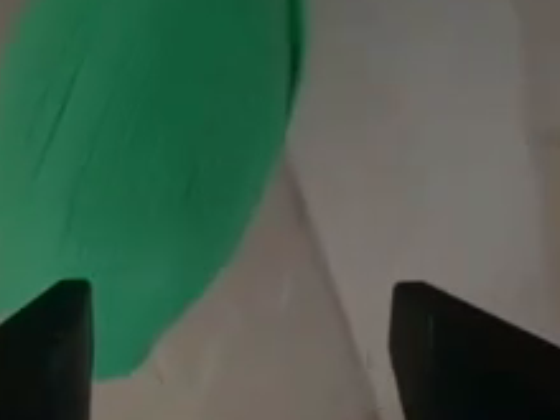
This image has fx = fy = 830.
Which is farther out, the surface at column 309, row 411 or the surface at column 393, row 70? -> The surface at column 309, row 411
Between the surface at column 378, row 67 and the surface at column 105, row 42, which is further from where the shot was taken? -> The surface at column 378, row 67
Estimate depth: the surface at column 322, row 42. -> 15.3cm
